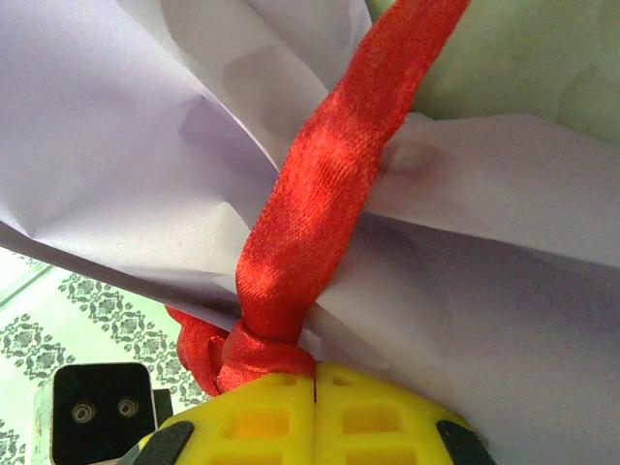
Q: Does the paper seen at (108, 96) appear on the left or right relative to the tool tip?
A: Left
Q: Along the gripper's pointing direction, how far is the fingertip plane from the paper? Report lengths in inches.
A: About 2 in
